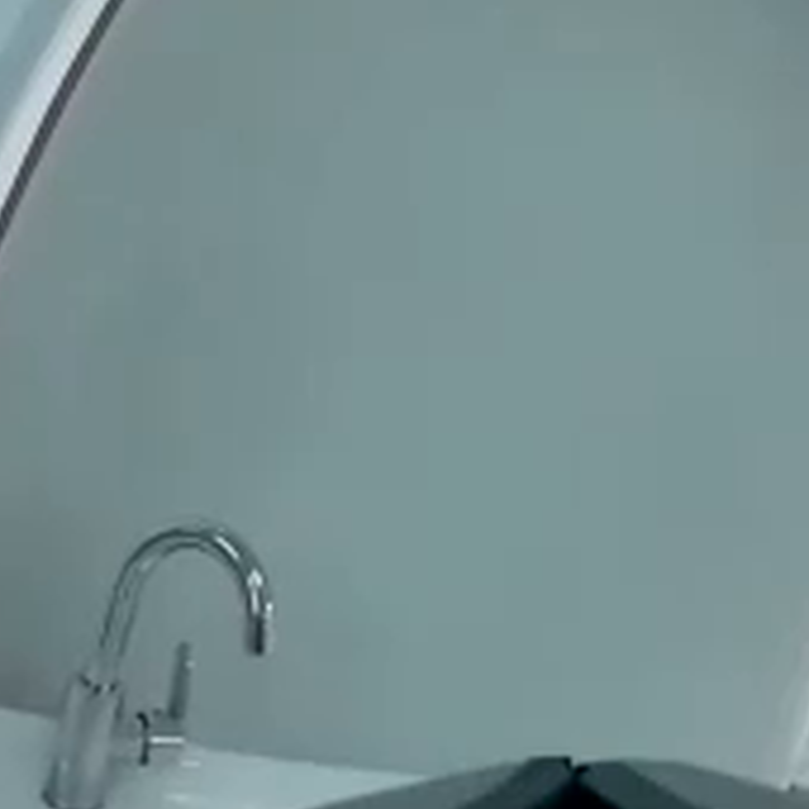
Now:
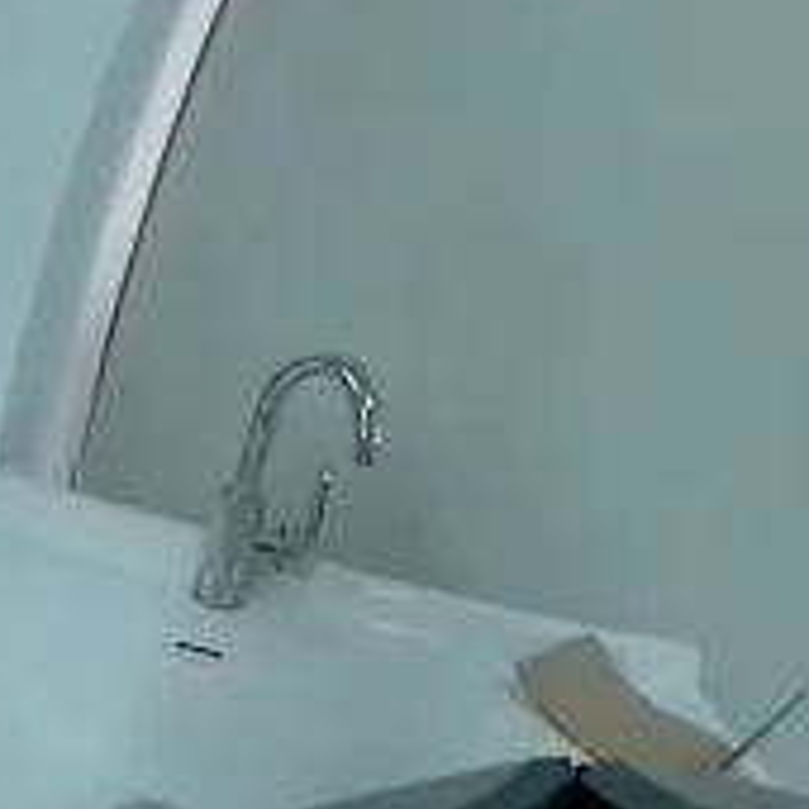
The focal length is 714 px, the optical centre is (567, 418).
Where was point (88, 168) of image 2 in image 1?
out of view
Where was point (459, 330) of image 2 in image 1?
[305, 474]
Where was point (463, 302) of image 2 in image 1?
[310, 444]
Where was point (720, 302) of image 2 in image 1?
[563, 434]
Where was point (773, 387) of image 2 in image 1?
[614, 514]
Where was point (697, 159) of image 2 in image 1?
[539, 295]
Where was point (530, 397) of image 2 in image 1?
[381, 540]
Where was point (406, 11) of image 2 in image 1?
[255, 133]
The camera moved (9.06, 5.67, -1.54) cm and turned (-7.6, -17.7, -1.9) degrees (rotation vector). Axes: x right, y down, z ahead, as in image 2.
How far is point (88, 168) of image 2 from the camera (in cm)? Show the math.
Same point in image 1: out of view, so can't triangulate
Estimated depth ≈ 63.4 cm
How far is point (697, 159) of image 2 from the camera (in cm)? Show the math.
Same point in image 1: (539, 295)
Lens distortion: too large to triangulate
Estimated depth ≈ 93.5 cm
